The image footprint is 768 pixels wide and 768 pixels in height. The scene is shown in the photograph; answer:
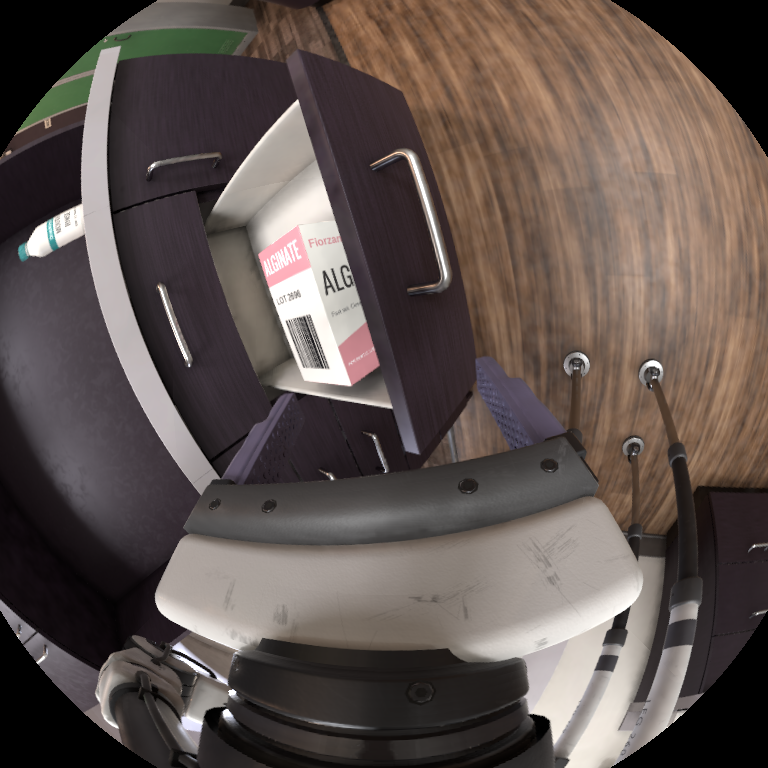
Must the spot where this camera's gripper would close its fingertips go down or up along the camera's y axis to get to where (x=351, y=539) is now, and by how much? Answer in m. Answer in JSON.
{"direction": "down", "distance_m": 0.029}

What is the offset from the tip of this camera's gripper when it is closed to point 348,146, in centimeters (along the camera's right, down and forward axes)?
(-2.7, -17.9, -1.1)

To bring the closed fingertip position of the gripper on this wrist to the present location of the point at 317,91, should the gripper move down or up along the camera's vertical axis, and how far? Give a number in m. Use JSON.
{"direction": "up", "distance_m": 0.223}

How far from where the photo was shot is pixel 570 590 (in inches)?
1.07

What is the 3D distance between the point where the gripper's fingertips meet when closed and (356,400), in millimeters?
155

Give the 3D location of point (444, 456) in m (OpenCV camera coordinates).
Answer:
(0.327, 0.392, 1.391)

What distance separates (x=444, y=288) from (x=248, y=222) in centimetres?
48.7

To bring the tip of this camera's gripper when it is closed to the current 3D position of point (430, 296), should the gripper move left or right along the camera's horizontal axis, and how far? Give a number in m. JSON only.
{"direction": "right", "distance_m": 0.041}

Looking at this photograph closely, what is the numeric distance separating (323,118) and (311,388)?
32.2 cm

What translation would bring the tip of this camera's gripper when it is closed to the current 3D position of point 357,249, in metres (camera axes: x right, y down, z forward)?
(-0.019, -0.095, 0.014)

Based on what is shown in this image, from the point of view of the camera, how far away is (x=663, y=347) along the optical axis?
50.7 centimetres

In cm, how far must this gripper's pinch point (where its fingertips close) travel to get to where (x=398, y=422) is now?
8.6

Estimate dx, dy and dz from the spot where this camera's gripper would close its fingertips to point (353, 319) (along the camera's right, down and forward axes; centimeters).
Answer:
(-3.2, -7.1, 11.9)

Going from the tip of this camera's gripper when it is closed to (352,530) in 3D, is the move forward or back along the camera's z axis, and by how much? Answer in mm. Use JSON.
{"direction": "back", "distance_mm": 101}

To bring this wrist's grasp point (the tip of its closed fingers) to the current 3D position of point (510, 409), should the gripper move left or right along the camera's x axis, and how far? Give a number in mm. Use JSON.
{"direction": "right", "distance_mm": 49}

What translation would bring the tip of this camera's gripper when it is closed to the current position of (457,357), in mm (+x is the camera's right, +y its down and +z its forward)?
(78, -32, 128)

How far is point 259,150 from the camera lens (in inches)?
7.89

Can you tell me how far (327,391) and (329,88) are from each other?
33.5cm

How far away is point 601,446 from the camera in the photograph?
0.794 meters

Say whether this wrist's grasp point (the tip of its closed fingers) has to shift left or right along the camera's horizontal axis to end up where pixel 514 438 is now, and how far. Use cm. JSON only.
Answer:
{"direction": "right", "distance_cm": 5.1}
